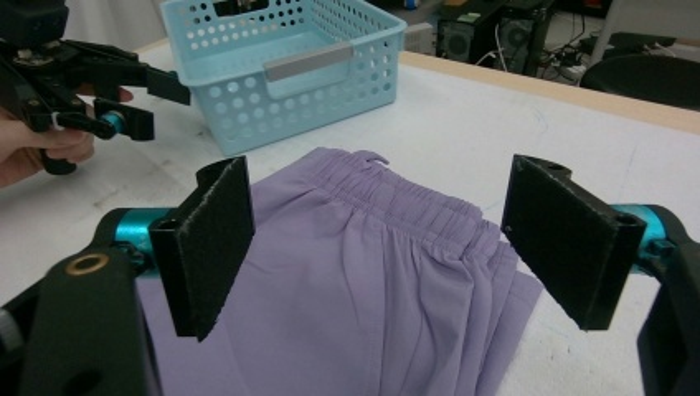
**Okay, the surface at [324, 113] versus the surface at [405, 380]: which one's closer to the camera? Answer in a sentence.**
It looks like the surface at [405, 380] is nearer.

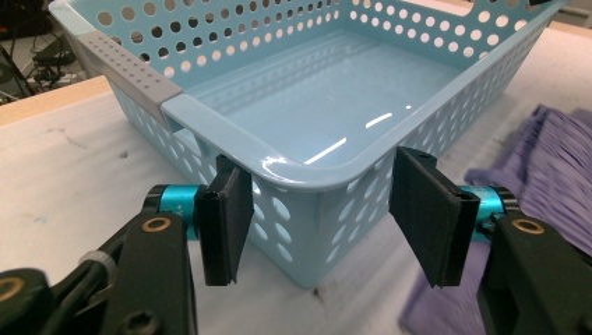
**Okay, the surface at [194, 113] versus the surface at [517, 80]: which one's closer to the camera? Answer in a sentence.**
It looks like the surface at [194, 113] is nearer.

